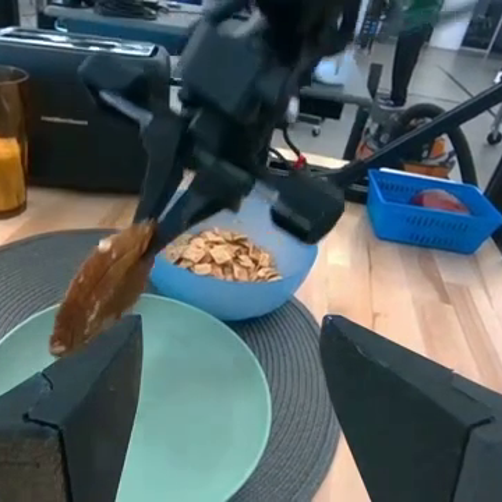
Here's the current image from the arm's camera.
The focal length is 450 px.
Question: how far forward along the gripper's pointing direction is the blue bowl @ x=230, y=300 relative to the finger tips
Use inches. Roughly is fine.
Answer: 10 in

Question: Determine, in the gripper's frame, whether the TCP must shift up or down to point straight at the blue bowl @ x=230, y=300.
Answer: down

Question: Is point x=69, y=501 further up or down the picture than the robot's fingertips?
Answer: down

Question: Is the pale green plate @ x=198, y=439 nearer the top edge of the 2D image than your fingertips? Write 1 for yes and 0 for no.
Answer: 0

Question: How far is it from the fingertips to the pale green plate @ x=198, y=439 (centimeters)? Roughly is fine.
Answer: 22 cm

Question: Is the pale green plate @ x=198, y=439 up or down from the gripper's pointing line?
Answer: down

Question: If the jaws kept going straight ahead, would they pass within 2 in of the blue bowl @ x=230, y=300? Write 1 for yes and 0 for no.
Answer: 0

